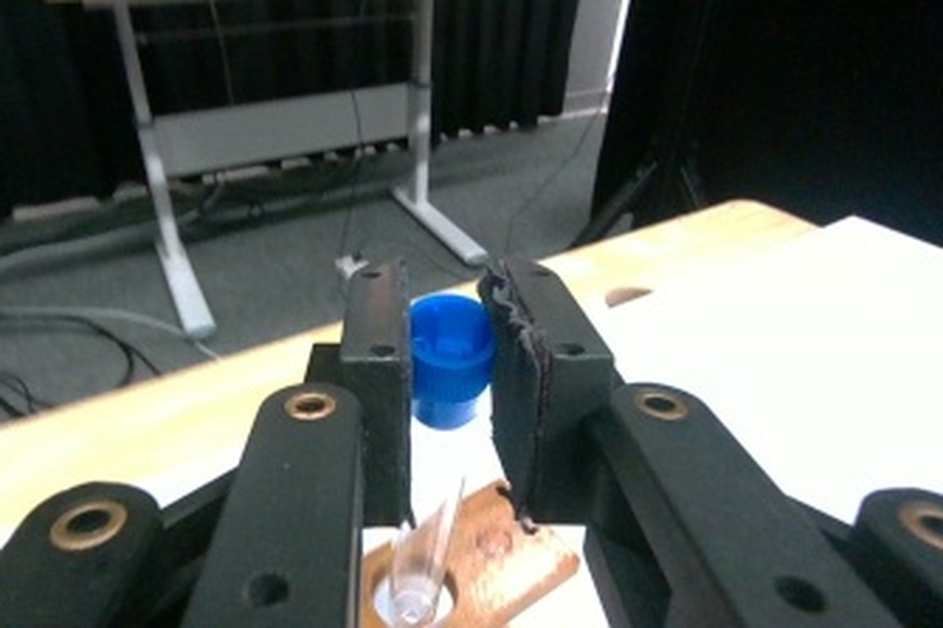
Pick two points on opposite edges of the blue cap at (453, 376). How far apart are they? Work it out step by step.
Physical size ≈ 2.0 cm
Endpoints: (453, 297), (453, 426)
Apparent size = 426 − 297 = 129 px
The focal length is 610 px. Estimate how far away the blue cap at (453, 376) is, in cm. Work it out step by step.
Distance = focal length × physical size ÷ apparent size = 610 × 2.0 ÷ 129 = 9.5 cm
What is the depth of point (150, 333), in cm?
139.2
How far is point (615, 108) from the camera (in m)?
1.40
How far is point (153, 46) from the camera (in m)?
1.60
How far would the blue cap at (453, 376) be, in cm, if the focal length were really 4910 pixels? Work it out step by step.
Distance = focal length × physical size ÷ apparent size = 4910 × 2.0 ÷ 129 = 76.1 cm
